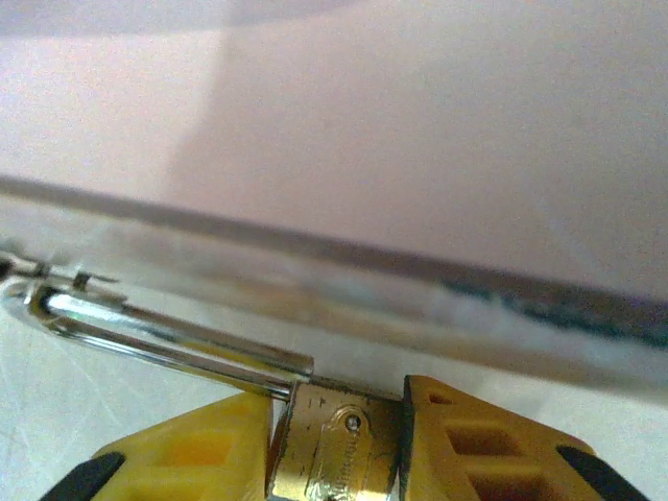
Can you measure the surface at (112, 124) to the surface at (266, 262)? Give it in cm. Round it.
about 8 cm

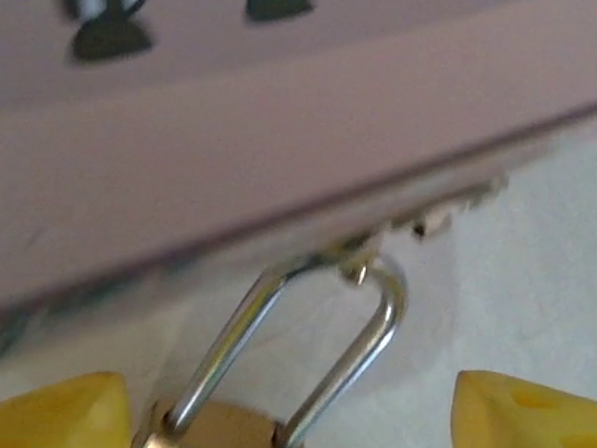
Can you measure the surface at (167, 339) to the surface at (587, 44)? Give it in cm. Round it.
about 10 cm

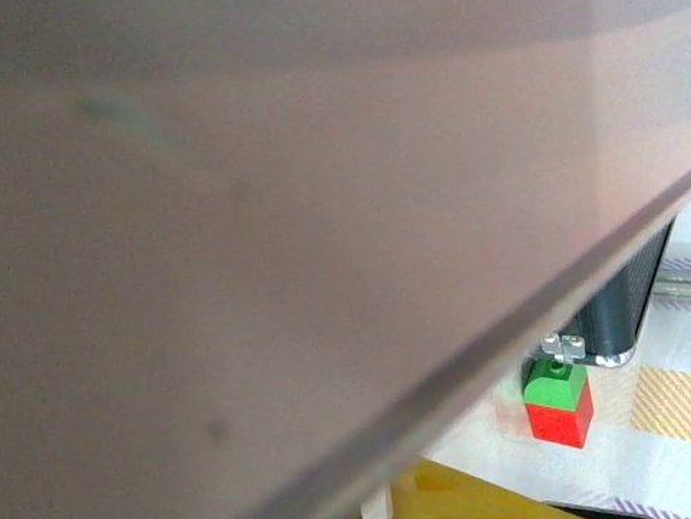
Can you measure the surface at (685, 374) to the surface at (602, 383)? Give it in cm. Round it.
about 26 cm

